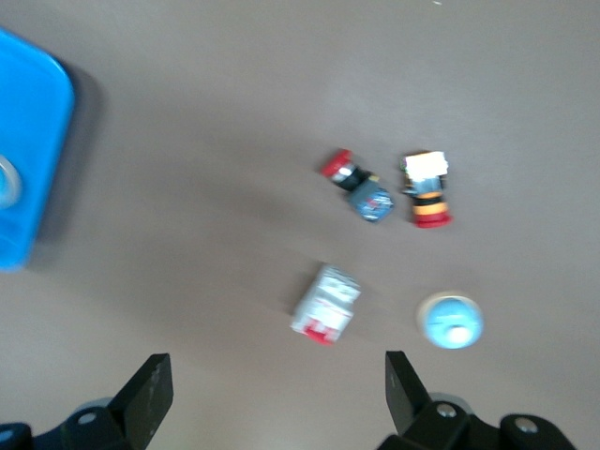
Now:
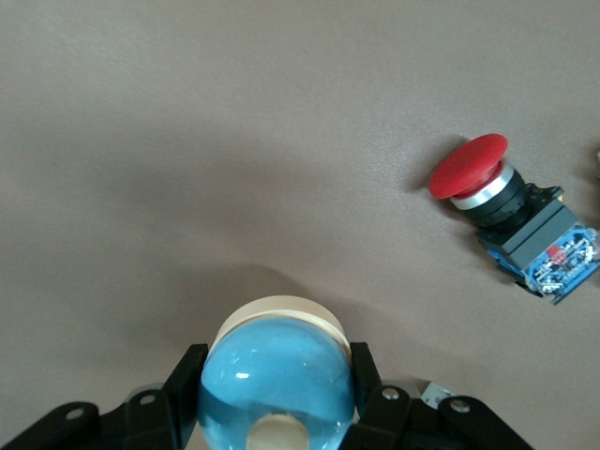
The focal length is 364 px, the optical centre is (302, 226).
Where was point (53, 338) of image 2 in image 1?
[155, 232]
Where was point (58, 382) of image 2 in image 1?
[156, 253]
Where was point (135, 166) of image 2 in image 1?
[195, 154]
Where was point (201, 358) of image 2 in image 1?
on the gripper
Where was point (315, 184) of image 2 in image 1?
[275, 166]
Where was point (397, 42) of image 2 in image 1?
[312, 104]
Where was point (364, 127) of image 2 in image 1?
[297, 142]
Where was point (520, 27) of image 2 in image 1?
[367, 100]
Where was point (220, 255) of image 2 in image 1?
[232, 197]
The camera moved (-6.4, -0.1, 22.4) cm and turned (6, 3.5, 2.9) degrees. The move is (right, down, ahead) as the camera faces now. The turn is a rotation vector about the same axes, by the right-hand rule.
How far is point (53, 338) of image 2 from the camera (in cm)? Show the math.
Match in image 1: (155, 232)
Lens distortion: small
Without the rotation = (155, 232) rotated by (-6, -3.5, -2.9) degrees = (129, 279)
Parallax in x = 129 − 53 = 76 px
Pixels from centre = 129 − 302 = -173 px
Depth = (focal length × move right − pixels from centre × move ahead) / parallax = (364 × (-6.4) − (-173) × 22.4) / 76 = (-2329.6 − (-3875.2)) / 76 = 1545.6 / 76 = 20.3 cm
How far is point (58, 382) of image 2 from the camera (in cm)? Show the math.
Match in image 1: (156, 253)
Lens distortion: small
Without the rotation = (156, 253) rotated by (-6, -3.5, -2.9) degrees = (130, 301)
Parallax in y = 301 − 382 = -81 px
Pixels from centre = 301 − 226 = 75 px
Depth = (focal length × move down − pixels from centre × move ahead) / parallax = (364 × (-0.1) − 75 × 22.4) / (-81) = (-36.4 − 1680) / (-81) = -1716.4 / (-81) = 21.2 cm
